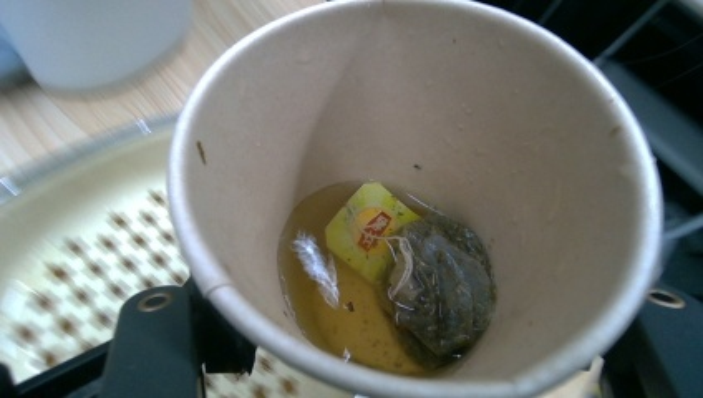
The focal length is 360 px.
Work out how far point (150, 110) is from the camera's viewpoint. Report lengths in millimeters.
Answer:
319 millimetres.
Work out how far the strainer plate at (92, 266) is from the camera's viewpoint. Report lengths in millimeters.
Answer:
145 millimetres.
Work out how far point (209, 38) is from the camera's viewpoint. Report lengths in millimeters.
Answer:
397 millimetres.
